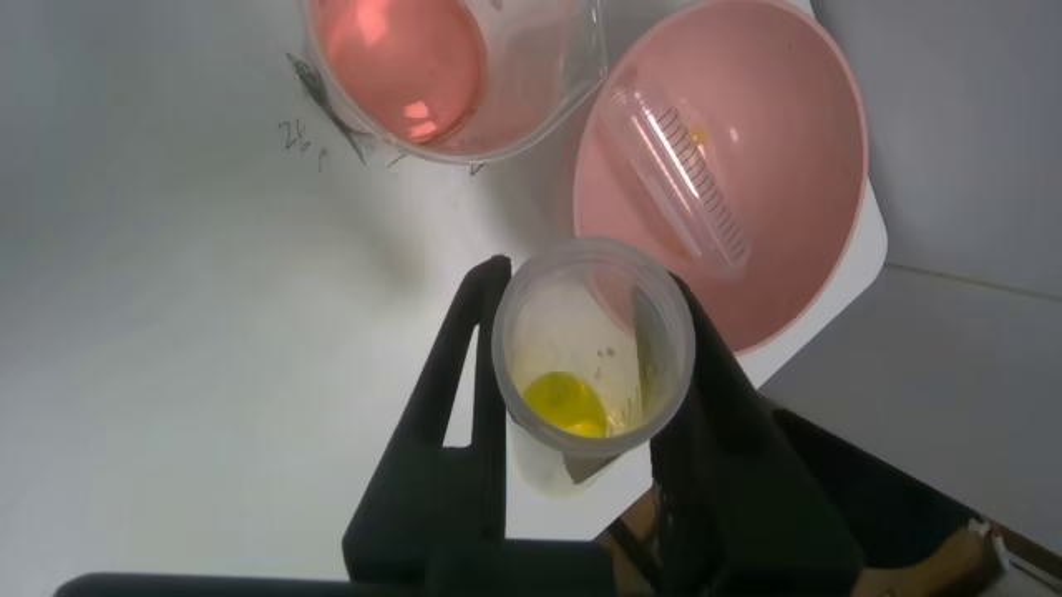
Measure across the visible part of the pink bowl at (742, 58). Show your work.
Physical size: about 13.5 cm
Opposite edges: (616, 68), (847, 239)
Size in pixels = sqrt((847 - 616)^2 + (239 - 68)^2) = 287 px
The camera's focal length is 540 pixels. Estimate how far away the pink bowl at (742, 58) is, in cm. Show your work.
Distance from the camera = focal length * physical size / size in pixels = 540 * 13.5 / 287 = 25.4 cm
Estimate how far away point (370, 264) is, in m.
0.250
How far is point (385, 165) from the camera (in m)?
0.241
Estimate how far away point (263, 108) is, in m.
0.219
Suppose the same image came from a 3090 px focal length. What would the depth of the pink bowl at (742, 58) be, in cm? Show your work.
Distance from the camera = focal length * physical size / size in pixels = 3090 * 13.5 / 287 = 145.3 cm
